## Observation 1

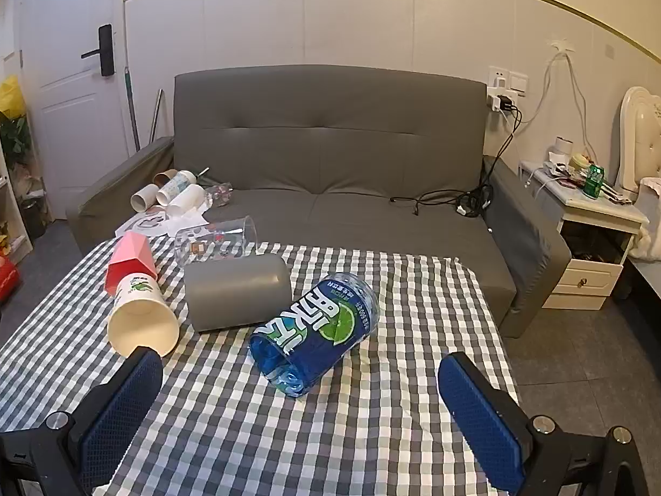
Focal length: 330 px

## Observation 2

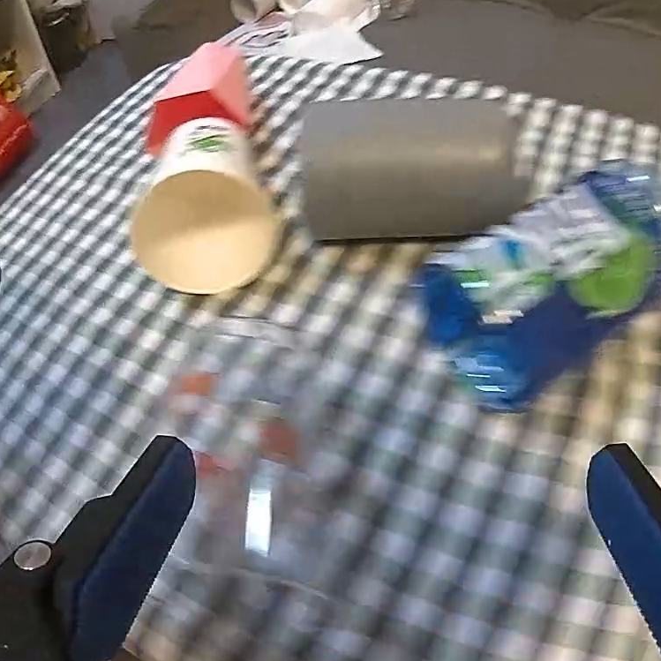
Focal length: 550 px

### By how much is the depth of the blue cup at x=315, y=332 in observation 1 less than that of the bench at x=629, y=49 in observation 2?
22.5 in

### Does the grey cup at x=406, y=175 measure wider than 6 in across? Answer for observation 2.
no

